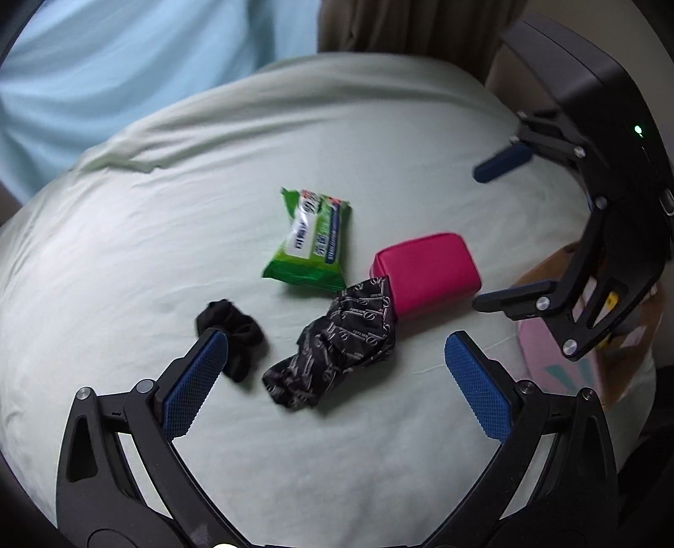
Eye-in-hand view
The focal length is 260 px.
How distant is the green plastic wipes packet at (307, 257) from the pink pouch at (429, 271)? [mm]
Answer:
103 mm
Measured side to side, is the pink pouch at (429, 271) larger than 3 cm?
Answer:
yes
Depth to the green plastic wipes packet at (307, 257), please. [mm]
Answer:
218 mm
